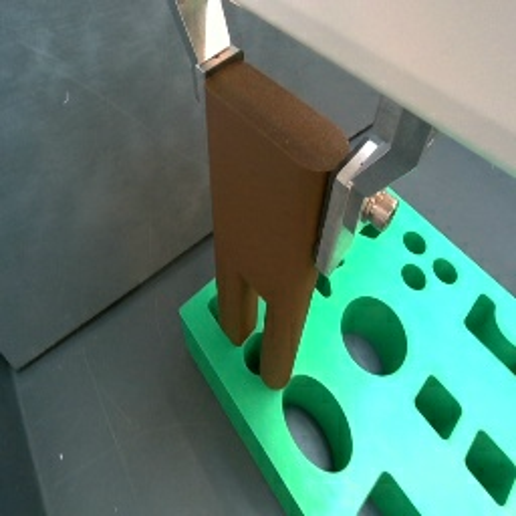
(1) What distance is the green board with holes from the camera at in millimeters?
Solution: 242 millimeters
